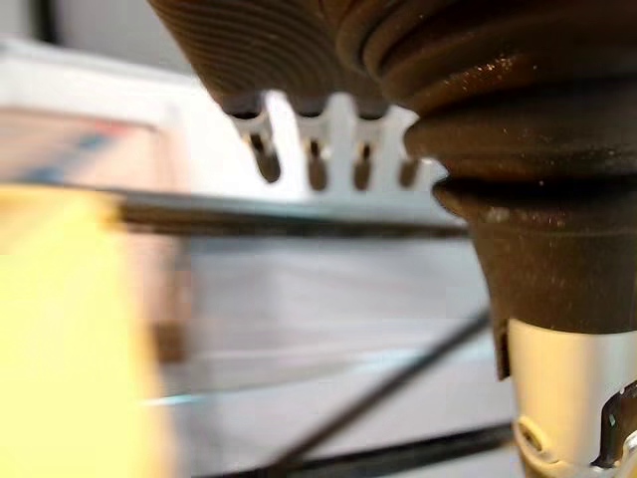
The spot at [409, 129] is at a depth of 7.2cm.
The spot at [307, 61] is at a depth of 8.1cm.
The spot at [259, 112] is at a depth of 12.2cm.
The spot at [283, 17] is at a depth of 6.7cm.
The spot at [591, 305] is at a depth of 5.8cm.
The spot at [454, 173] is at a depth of 6.7cm.
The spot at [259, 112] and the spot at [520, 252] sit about 10.6cm from each other.
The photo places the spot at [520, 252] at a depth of 6.1cm.
